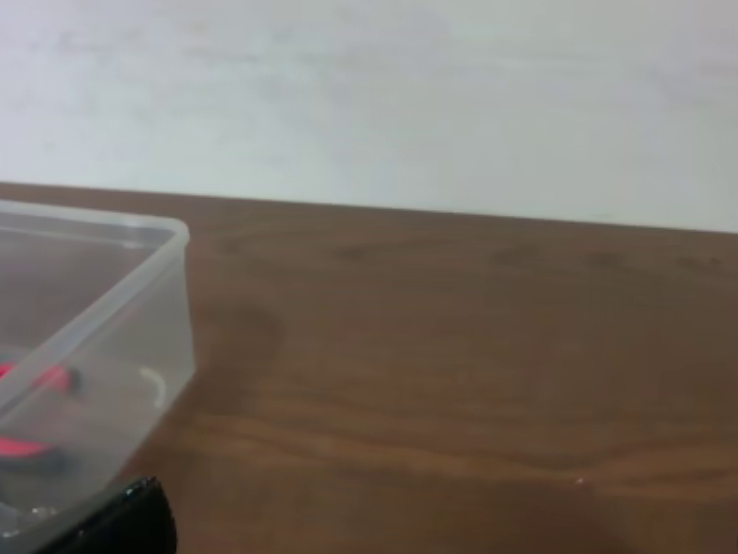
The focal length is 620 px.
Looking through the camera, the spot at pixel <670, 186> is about 547 millimetres away.
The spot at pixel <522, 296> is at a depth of 467 millimetres.
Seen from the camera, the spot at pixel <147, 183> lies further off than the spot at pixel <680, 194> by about 115 millimetres.
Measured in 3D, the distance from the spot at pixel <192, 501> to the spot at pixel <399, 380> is 137 millimetres.
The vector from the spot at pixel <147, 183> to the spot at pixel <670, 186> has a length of 518 millimetres.
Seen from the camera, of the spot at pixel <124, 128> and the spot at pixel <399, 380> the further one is the spot at pixel <124, 128>.
